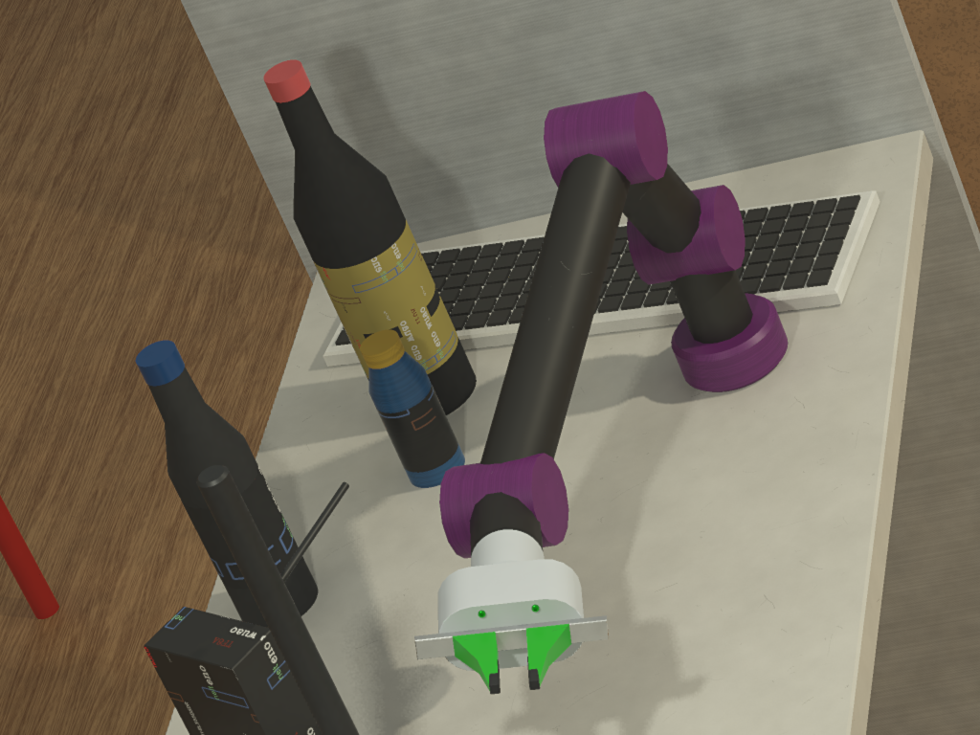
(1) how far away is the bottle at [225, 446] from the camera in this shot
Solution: It's roughly 2.82 m from the lens.
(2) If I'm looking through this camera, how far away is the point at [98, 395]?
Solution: I'd say 4.66 m.
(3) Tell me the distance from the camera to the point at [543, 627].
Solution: Roughly 2.53 m from the viewpoint.
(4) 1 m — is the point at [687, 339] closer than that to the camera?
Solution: nope
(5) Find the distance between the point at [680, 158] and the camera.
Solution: Around 3.18 m.
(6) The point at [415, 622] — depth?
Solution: About 2.83 m.
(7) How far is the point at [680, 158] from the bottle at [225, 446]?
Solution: Straight line: 0.54 m.
